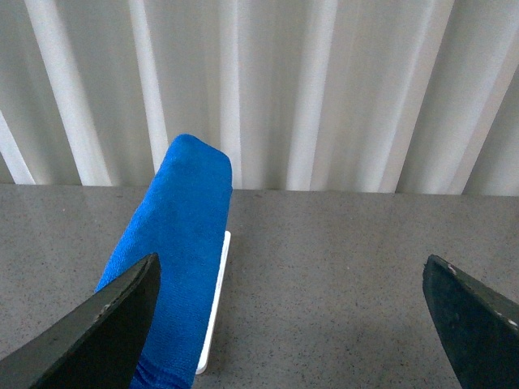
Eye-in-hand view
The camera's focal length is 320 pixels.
### Compared with the jaws, is the towel at (179, 244) on the left or the right?
left

### Depth of the towel at (179, 244) from the viewer?
around 288 millimeters

